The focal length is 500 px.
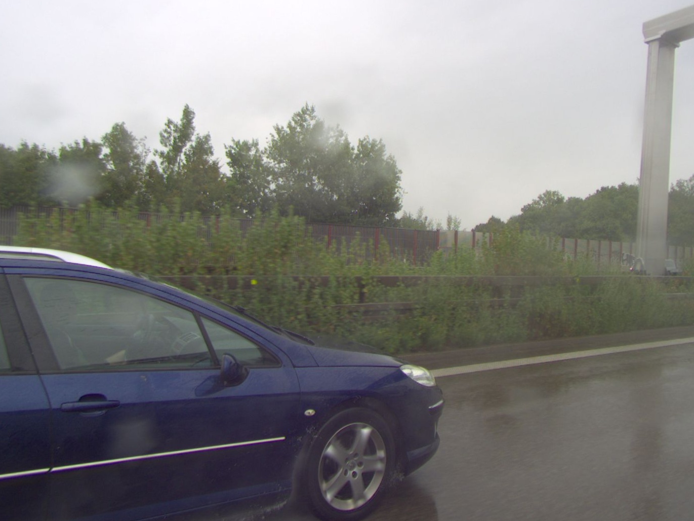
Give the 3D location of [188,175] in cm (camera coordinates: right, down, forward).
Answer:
(-983, -504, 3010)

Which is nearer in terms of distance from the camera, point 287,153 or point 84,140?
point 84,140

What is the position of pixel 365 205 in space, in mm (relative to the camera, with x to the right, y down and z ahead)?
(1411, -4333, 41003)

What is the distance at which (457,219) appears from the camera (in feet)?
145

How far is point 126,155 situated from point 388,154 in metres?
18.7

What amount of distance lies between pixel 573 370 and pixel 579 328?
2.83 feet

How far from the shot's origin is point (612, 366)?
11.4 m

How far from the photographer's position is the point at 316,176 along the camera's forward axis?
1427 inches

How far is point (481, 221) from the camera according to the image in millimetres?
10052

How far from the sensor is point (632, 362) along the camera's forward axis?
37.8ft

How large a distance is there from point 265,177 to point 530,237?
2524 cm

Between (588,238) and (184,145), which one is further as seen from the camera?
(184,145)

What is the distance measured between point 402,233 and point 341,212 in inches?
204

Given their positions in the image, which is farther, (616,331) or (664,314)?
(664,314)

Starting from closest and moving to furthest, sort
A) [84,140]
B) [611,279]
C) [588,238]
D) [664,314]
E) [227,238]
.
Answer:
[227,238] → [611,279] → [664,314] → [588,238] → [84,140]

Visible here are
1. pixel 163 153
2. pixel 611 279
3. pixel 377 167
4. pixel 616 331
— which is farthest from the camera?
pixel 377 167

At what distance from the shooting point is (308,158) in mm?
36965

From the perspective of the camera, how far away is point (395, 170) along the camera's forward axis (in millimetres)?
38009

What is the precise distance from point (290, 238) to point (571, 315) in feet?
20.3

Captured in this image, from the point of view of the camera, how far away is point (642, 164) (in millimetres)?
15250

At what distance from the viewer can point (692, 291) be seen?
1358cm

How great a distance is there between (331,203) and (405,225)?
21.0ft

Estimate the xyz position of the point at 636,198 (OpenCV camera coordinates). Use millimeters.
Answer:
(8498, -1761, 15368)
